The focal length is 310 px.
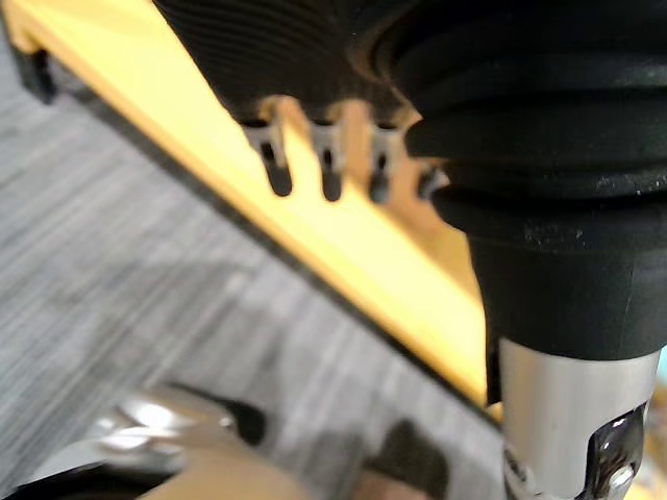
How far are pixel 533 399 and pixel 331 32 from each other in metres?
0.087

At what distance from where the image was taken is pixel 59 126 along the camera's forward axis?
49.7 centimetres

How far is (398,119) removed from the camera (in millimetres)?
112

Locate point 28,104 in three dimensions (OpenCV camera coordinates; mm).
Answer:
(-487, -238, 483)

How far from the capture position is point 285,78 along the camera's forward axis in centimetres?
8.7

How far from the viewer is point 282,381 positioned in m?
0.562

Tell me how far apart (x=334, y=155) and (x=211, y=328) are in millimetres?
469

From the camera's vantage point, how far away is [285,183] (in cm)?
16.5

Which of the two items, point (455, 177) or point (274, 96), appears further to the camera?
point (274, 96)

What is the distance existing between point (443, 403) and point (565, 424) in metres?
0.756

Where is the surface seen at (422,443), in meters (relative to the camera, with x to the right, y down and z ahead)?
(0.169, 0.392, 0.672)

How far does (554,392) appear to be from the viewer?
0.060 m

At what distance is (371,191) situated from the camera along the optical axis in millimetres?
152

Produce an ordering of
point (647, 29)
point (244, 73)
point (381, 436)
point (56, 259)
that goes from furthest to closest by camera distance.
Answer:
point (381, 436)
point (56, 259)
point (244, 73)
point (647, 29)

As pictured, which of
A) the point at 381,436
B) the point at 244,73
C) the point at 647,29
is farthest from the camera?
the point at 381,436

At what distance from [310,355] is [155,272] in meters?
0.303

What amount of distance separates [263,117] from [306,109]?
0.023 meters

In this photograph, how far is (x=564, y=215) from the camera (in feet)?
0.154

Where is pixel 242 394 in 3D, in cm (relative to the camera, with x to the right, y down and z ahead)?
(-16.7, 22.5, 52.3)

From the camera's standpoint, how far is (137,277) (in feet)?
1.622

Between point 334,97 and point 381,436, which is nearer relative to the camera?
point 334,97

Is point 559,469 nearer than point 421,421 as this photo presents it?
Yes

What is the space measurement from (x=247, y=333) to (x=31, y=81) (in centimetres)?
52.0
